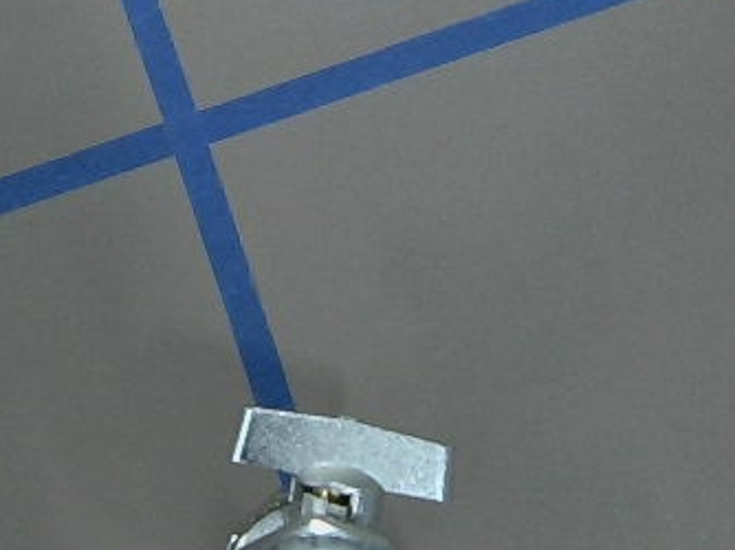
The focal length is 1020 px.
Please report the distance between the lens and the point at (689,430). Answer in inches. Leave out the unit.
11.3
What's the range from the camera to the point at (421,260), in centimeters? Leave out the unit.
28.3
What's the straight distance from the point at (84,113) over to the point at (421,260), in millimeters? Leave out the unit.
102
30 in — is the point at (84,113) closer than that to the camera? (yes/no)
yes
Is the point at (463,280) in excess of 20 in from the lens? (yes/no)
no
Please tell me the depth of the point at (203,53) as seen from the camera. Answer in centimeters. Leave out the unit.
27.9
